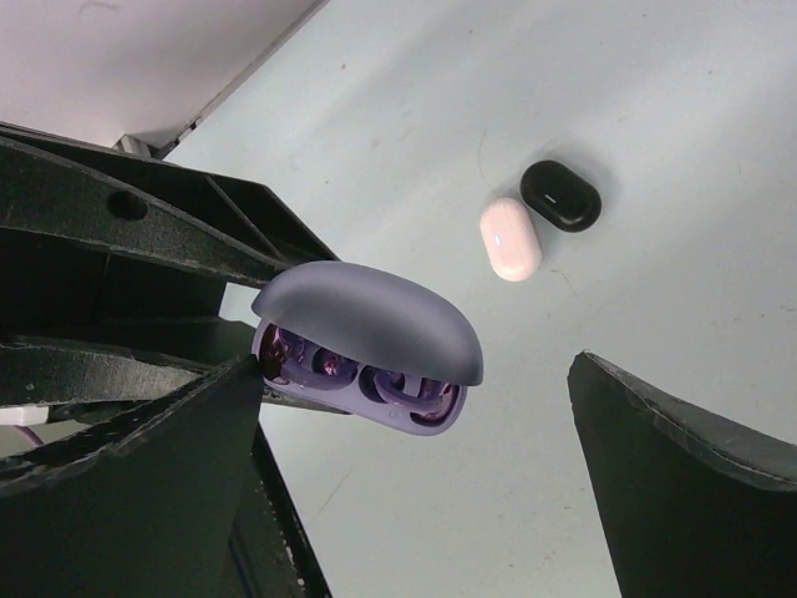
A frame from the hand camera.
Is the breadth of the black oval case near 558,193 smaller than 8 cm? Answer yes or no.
yes
